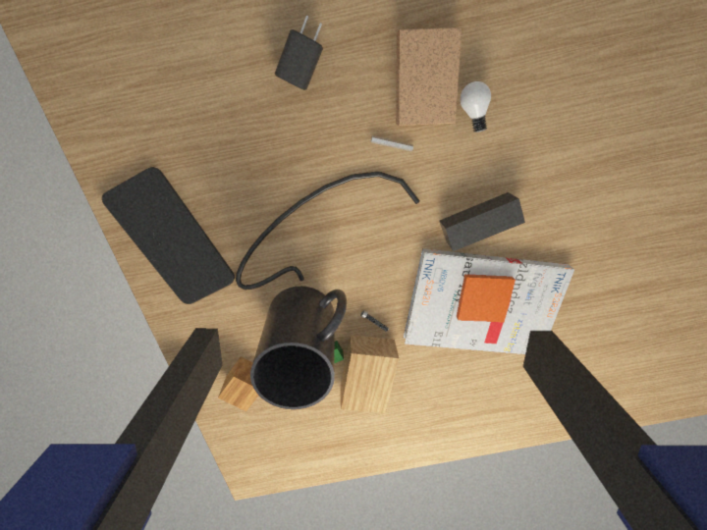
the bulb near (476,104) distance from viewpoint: 36 cm
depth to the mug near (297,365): 45 cm
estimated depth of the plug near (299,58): 34 cm
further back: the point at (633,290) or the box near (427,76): the point at (633,290)
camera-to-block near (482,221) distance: 41 cm
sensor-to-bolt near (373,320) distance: 48 cm
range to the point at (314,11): 35 cm
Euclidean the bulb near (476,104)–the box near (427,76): 5 cm
